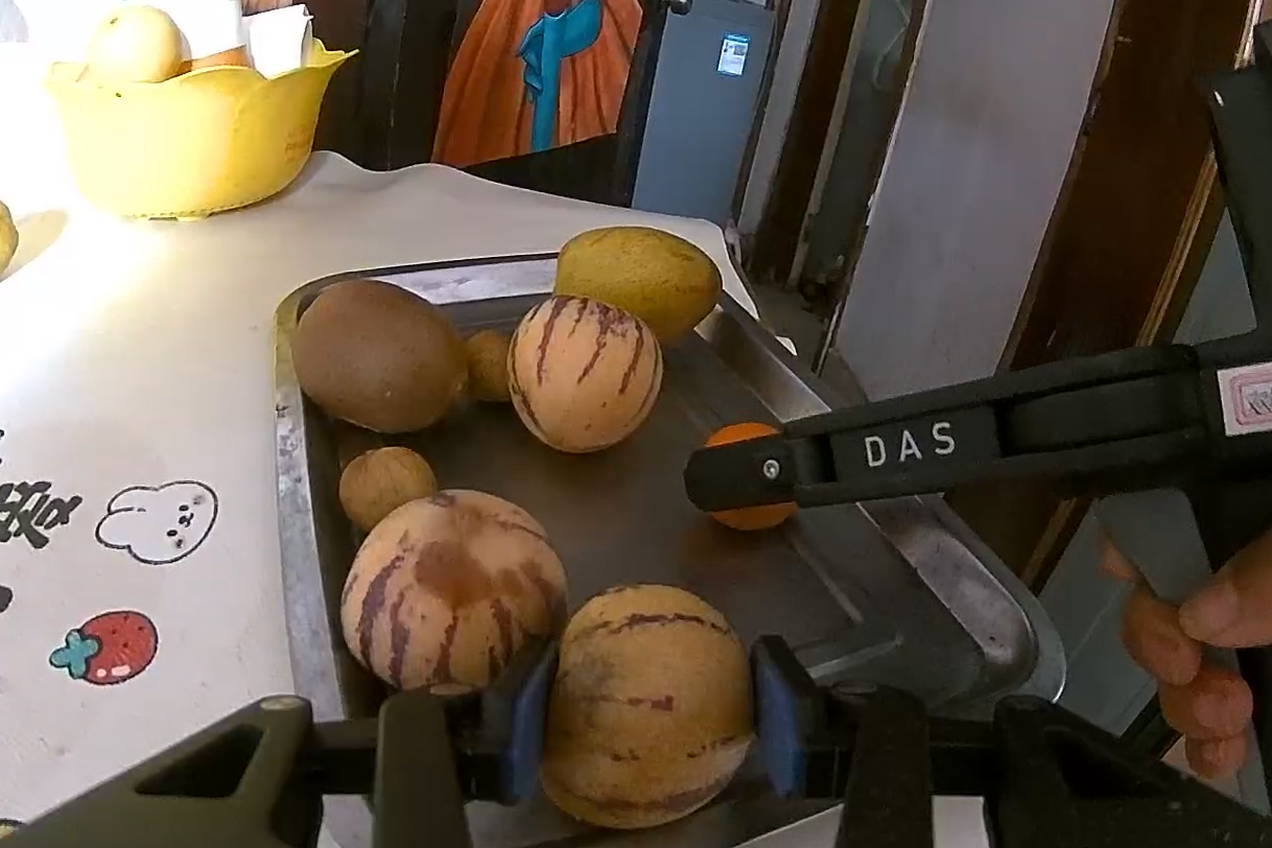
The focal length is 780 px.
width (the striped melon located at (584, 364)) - 5.1 cm
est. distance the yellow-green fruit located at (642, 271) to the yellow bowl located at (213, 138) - 27.4 cm
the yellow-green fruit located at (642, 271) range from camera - 30.0 cm
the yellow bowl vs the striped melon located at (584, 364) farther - the yellow bowl
